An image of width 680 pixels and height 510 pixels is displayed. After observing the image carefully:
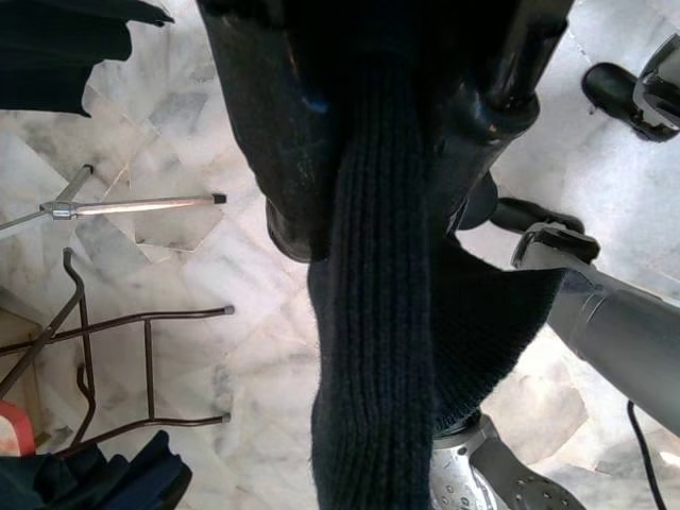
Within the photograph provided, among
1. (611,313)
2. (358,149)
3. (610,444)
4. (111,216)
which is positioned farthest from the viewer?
(111,216)

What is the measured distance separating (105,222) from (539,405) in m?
1.232

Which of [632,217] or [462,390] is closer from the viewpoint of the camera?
[462,390]

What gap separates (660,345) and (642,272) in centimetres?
67.6

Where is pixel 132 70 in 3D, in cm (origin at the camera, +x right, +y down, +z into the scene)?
(-49.6, -45.3, 101.4)

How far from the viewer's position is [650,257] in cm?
84.2

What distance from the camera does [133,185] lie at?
1121 millimetres

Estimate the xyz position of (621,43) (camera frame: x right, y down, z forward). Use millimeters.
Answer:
(477, -373, 732)

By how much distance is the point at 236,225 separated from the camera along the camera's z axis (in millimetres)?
1095

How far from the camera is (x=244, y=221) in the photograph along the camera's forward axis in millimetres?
1083

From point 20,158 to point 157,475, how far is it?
37.18 inches

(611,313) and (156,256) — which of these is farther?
(156,256)

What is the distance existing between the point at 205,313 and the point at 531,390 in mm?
846

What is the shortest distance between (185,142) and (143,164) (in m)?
0.138

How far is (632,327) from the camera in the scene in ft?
1.050

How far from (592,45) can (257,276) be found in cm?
87.0

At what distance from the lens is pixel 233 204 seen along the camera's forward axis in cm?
107.5

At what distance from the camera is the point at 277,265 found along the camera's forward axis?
110.6 centimetres

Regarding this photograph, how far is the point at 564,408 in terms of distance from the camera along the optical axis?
39.77 inches

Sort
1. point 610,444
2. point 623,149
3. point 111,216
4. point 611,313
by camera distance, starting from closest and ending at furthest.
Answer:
point 611,313 → point 623,149 → point 610,444 → point 111,216

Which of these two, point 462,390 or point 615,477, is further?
point 615,477

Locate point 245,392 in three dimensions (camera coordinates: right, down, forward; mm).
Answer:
(-287, 395, 1293)

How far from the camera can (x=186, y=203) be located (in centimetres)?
101.3
